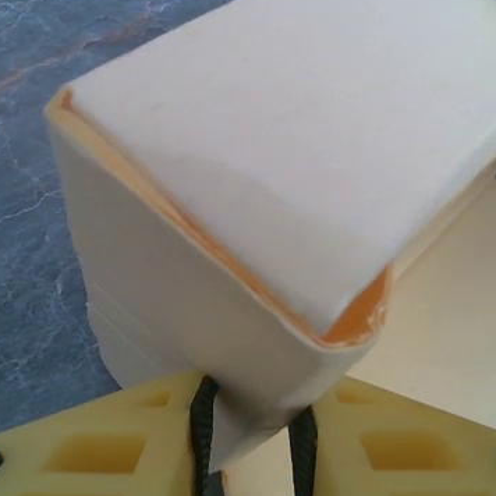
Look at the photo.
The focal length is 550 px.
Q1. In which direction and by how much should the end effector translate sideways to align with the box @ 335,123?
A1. Right: 1.0 centimeters

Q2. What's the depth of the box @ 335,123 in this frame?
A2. 6.6 centimeters

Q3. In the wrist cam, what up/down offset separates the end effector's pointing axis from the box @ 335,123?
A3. Up: 5.1 centimeters

